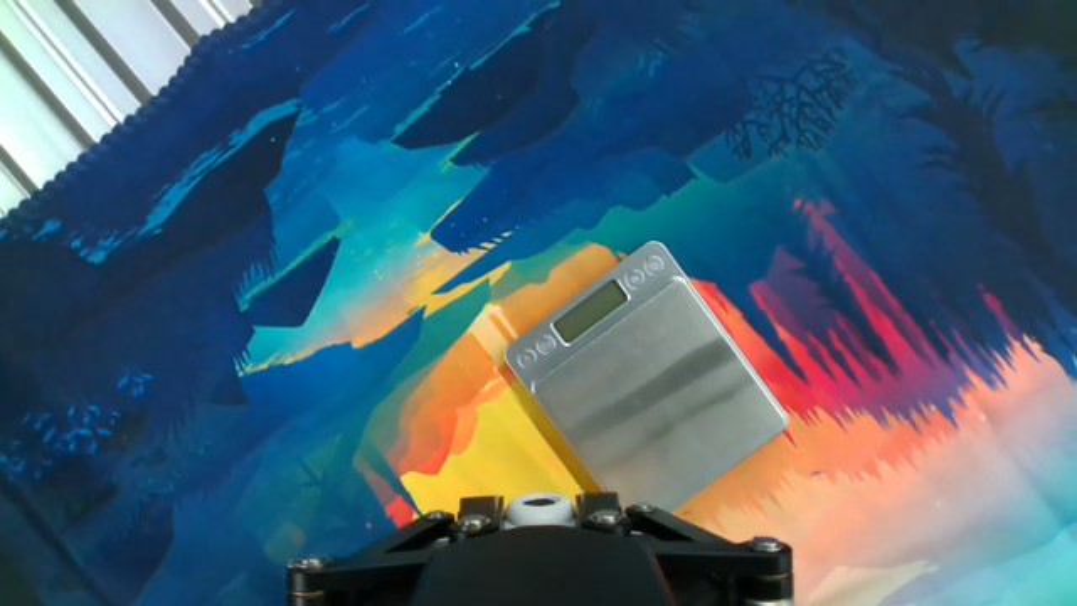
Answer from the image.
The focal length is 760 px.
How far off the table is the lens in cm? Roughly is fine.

43 cm

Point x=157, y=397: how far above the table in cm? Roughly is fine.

0 cm

